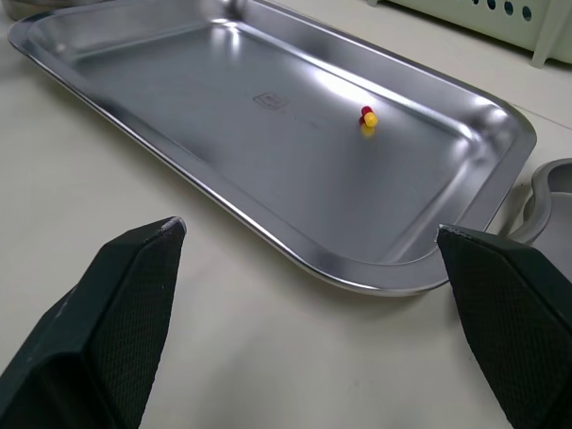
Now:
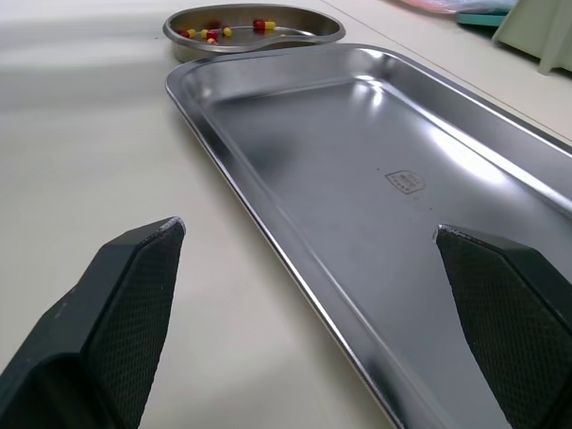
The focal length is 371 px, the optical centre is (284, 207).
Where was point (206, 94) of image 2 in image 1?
[60, 48]
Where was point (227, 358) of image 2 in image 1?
hidden
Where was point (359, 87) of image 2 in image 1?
[216, 30]
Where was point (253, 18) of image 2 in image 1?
out of view
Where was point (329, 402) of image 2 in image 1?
[239, 261]
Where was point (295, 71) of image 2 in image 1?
[150, 19]
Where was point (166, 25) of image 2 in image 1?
out of view
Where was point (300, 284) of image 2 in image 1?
[194, 178]
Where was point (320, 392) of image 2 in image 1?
[230, 257]
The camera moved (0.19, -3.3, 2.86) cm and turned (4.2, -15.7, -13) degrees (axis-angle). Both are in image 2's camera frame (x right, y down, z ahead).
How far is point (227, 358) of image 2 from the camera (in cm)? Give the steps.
Match in image 1: hidden, so can't triangulate
Depth by eye ≈ 13.6 cm
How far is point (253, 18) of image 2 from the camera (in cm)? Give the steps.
Match in image 1: out of view, so can't triangulate
Depth by eye ≈ 39.6 cm
